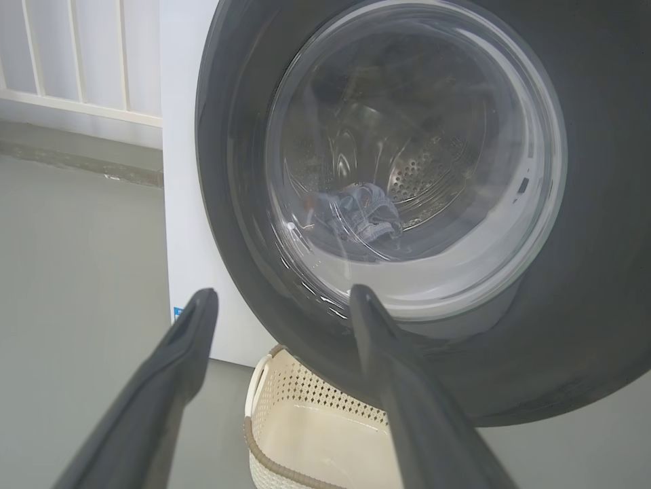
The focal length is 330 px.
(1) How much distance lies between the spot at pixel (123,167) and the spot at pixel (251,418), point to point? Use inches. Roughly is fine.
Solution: Approximately 43 inches.
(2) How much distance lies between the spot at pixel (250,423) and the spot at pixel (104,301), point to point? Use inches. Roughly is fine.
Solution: Approximately 20 inches.
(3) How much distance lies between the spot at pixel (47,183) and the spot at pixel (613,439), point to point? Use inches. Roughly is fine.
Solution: Approximately 69 inches.
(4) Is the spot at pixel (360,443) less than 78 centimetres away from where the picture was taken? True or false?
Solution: True
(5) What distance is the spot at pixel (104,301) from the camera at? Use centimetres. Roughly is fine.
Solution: About 71 centimetres from the camera.
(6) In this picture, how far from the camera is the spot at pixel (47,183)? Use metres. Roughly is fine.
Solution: 1.11 metres from the camera.
